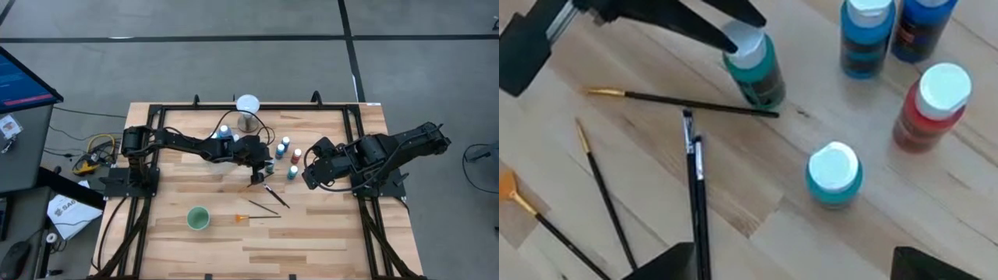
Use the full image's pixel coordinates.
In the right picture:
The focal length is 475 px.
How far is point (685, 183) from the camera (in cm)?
37.8
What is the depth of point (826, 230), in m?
0.352
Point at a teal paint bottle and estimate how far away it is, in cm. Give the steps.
Pixel: (755, 72)
Endpoints: (728, 72), (776, 58)
Apparent size = sqrt((776 - 728)^2 + (72 - 58)^2) = 50 px
Actual size ≈ 3.1 cm
Distance = focal length * actual size / apparent size = 475 * 3.1 / 50 = 29.4 cm
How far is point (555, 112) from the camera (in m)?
0.409
